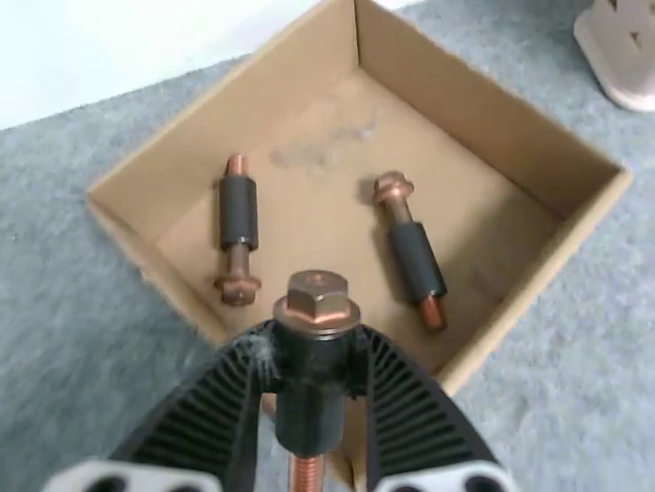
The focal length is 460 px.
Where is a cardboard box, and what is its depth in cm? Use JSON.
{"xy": [351, 97], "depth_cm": 25.4}
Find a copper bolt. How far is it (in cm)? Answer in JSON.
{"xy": [305, 470], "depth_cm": 12.0}
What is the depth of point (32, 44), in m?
0.221
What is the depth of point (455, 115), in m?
0.227
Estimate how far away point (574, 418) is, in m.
0.193
